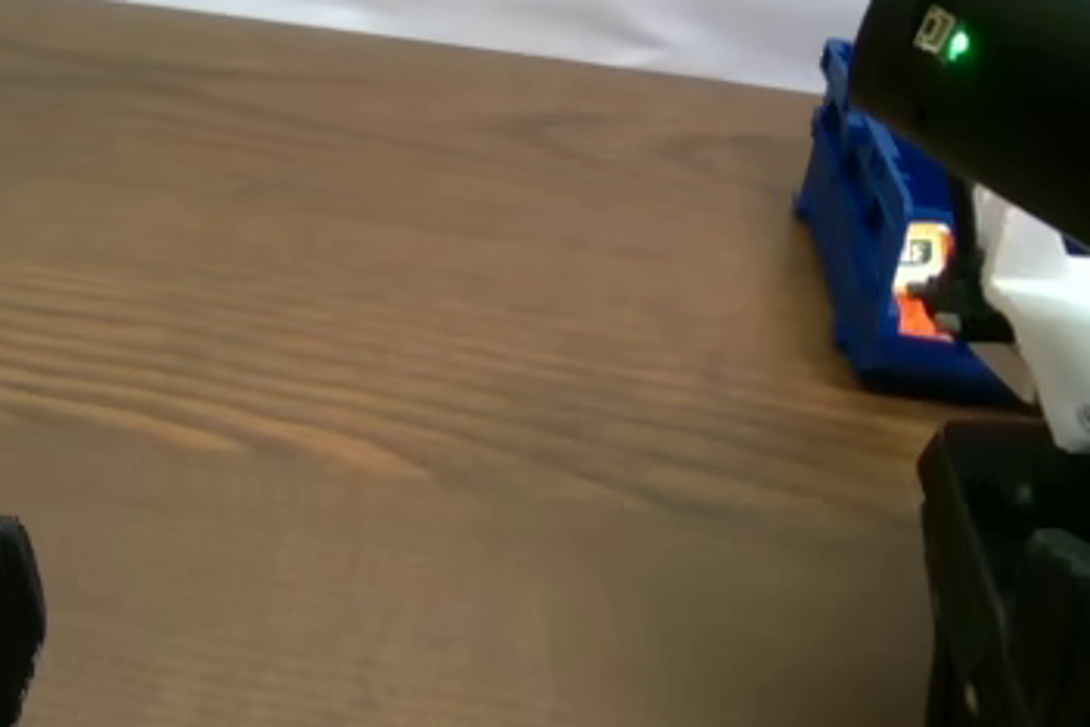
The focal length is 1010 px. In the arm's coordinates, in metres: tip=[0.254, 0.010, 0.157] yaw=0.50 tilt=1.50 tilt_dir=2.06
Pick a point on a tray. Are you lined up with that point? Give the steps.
Tray: at (867, 265)
Spot straight below the gripper: below the image
Offset right in the image ≈ 0.138 m
Offset up in the image ≈ 0.265 m
Image right, in the arm's axes = (cos(yaw), sin(yaw)) = (cos(0.50), sin(0.50)) = (0.878, 0.479)
Image up, in the arm's axes = (-sin(yaw), cos(yaw)) = (-0.479, 0.878)
Move = offset right · image right + offset up · image up = 0.138 · (0.878, 0.479) + 0.265 · (-0.479, 0.878) = (-0.006, 0.299) m
New position = tip + move = (0.254, 0.010) + (-0.006, 0.299) = (0.248, 0.309) m
Length of the move = √((-0.006)² + 0.299²) = 0.299 m
Lined up (within 0.02 m)? 0.299 ≥ 0.02, so no
